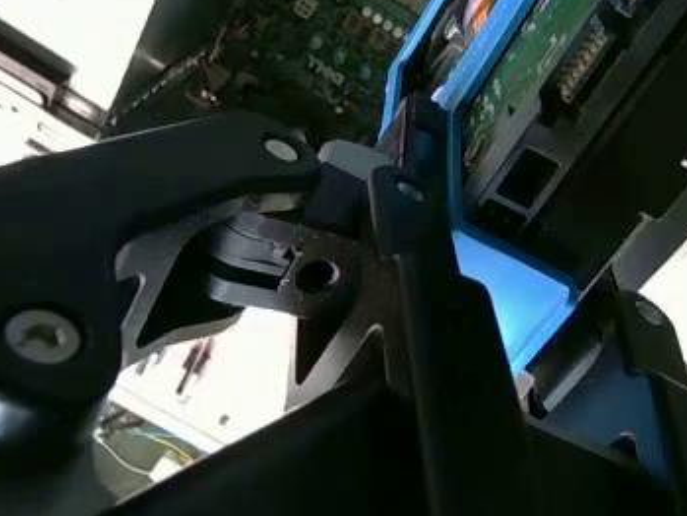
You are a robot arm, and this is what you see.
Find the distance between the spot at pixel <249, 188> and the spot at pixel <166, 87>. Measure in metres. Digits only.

0.377

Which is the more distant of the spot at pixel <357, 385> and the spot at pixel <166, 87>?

spot at pixel <166, 87>

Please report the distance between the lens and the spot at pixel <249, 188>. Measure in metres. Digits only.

0.102

